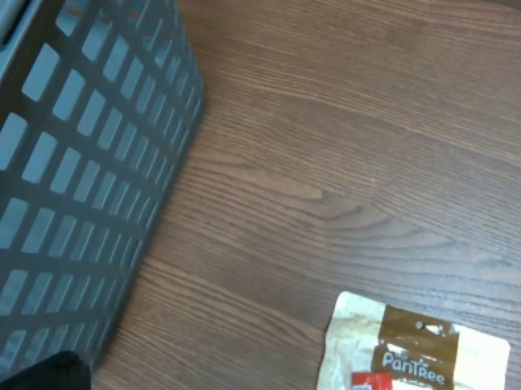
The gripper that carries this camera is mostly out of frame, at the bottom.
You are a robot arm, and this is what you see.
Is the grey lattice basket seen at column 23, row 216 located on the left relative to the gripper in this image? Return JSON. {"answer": true}
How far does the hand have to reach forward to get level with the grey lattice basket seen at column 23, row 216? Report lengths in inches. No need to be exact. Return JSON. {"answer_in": 5}
